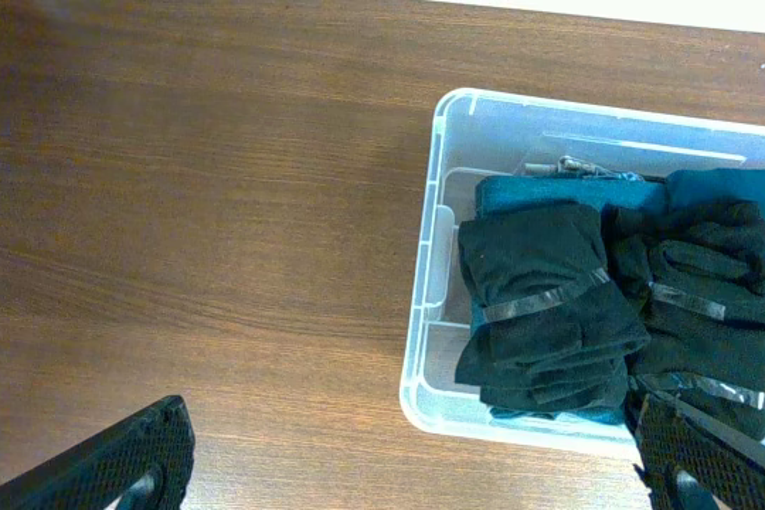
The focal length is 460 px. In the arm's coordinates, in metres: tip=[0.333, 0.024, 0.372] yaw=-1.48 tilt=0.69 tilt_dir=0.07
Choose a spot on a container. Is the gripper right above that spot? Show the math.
Container: pixel (500, 132)
Spot straight below the gripper: (410, 379)
Error right in the picture ≈ 0.081 m
Error up in the picture ≈ 0.223 m
Picture right, in the arm's axes = (cos(yaw), sin(yaw)) = (cos(-1.48), sin(-1.48)) = (0.091, -0.996)
Picture up, in the arm's axes = (-sin(yaw), cos(yaw)) = (0.996, 0.091)
Move = error right · picture right + error up · picture up = 0.081 · (0.091, -0.996) + 0.223 · (0.996, 0.091) = (0.229, -0.060) m
New position = tip + move = (0.333, 0.024) + (0.229, -0.060) = (0.562, -0.036) m
Distance to move = √(0.229² + (-0.060)²) = 0.237 m
Lined up (within 0.02 m)? 0.237 ≥ 0.02, so no
